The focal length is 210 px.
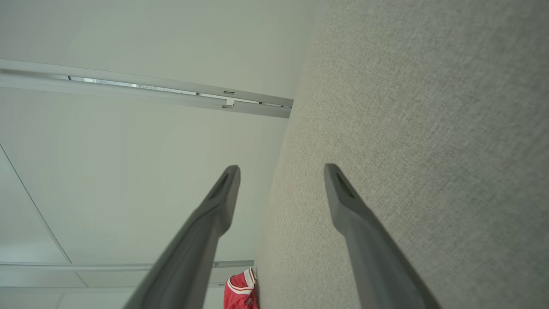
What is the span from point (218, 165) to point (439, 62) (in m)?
0.806

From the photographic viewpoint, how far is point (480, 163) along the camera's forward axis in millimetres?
104

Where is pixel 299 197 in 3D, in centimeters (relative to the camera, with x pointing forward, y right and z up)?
(30.8, 3.7, -6.4)

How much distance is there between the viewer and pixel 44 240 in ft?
2.935

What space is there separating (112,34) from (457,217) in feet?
2.631

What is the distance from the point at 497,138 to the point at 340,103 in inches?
5.56

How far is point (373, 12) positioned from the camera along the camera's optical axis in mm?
188

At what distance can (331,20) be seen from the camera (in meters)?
0.270

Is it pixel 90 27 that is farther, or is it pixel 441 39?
pixel 90 27

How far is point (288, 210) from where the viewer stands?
1.164 ft

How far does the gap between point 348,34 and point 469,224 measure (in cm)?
20.3

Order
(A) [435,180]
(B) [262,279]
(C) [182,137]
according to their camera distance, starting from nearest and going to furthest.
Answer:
(A) [435,180], (B) [262,279], (C) [182,137]

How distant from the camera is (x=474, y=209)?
4.12 inches

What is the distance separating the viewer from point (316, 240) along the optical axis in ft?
0.816

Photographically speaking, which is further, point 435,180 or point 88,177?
point 88,177

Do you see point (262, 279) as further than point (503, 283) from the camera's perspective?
Yes

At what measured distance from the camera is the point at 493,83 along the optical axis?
0.100 metres

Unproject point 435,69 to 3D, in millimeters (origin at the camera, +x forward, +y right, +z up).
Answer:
(128, 100, 52)

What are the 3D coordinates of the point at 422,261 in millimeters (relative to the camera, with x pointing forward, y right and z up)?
(128, 92, -67)

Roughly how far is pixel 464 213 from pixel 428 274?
4.5cm

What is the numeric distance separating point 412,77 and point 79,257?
57.50 inches

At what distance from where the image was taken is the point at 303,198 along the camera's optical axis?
0.294 meters

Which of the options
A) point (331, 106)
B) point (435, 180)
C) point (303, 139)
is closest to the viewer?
point (435, 180)
